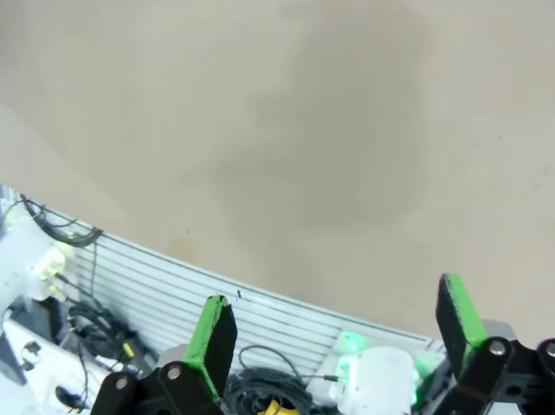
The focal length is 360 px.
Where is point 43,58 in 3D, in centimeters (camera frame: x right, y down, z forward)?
(-30.6, -19.1, 37.4)

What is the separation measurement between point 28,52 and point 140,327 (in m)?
0.631

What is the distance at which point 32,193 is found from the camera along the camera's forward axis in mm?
475

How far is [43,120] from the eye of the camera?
1.358 feet

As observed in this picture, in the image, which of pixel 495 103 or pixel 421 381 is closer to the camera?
pixel 495 103

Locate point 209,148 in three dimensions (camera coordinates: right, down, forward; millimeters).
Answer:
(-76, -65, 396)

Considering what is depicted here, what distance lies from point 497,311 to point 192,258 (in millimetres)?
440

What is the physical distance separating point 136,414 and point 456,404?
0.273 ft

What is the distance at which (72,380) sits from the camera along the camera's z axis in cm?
88.1

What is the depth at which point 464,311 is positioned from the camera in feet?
0.313

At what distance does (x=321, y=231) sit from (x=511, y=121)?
0.252m

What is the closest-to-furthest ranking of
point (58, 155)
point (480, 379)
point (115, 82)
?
point (480, 379), point (115, 82), point (58, 155)

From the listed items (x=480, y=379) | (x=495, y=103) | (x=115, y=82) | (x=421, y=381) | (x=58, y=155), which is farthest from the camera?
(x=421, y=381)

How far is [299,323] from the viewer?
0.690 metres

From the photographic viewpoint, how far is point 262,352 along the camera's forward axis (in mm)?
747

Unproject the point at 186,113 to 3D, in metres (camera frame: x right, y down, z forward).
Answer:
(-0.100, -0.102, 0.381)

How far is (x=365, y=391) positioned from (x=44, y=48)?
2.496ft

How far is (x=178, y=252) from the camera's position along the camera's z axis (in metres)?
0.472

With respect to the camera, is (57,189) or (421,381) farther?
(421,381)

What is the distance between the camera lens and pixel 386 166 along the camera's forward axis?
0.374m

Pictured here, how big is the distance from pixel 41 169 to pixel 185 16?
31.0 cm

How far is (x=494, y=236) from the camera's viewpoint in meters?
0.390

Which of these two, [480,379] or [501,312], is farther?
[501,312]
